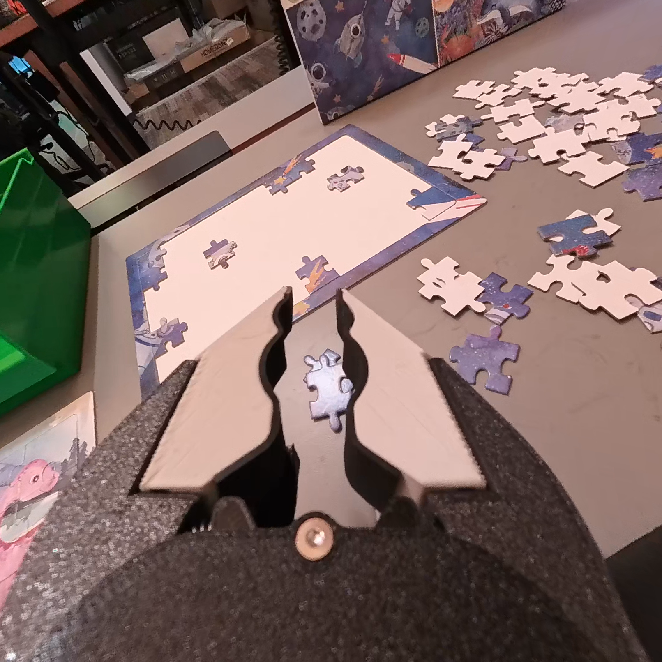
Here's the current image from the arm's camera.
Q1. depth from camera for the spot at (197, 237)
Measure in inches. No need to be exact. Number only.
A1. 14

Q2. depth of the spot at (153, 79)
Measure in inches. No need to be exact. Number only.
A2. 117

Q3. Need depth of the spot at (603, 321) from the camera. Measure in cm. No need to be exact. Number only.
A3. 18

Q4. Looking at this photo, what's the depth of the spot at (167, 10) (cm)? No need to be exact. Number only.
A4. 317

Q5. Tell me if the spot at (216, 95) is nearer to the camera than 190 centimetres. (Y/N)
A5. N

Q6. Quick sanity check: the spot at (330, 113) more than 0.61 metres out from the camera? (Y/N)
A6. N

